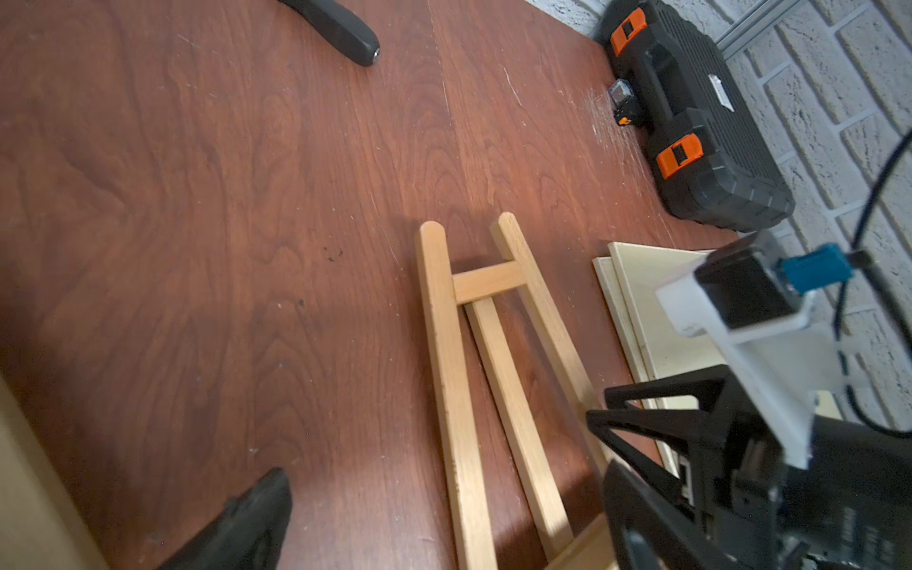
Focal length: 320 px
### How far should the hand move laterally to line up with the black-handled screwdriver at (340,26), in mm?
88 mm to the left or so.

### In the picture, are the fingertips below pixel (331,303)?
Yes.

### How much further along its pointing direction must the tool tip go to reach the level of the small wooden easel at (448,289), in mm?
Close to 136 mm.

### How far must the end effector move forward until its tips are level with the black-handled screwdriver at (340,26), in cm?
Around 26.1 cm to go.

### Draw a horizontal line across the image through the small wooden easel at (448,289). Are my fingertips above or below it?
The fingertips appear below the small wooden easel at (448,289) in the image.

